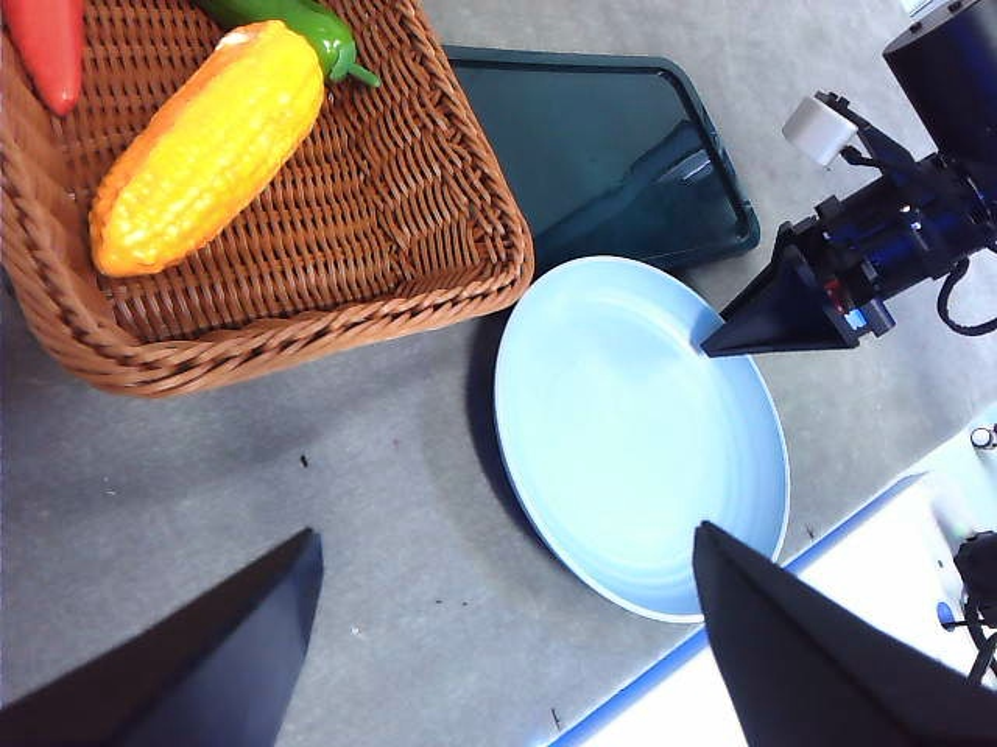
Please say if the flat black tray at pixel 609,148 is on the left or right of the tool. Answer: Right.
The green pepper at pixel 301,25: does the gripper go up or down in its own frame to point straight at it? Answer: Up.
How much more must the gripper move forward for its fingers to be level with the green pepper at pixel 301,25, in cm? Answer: 25.0 cm.
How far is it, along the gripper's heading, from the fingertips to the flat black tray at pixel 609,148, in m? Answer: 0.397 m.
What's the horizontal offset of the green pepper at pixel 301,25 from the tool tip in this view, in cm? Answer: Left 9.5 cm.
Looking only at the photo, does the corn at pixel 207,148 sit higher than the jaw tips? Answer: Yes.
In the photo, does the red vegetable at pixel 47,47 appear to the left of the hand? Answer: Yes.
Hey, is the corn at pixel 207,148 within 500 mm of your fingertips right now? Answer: Yes.
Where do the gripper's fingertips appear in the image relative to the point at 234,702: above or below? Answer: Above.
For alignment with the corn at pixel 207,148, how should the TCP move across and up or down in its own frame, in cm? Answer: Left 11.4 cm / up 5.7 cm.
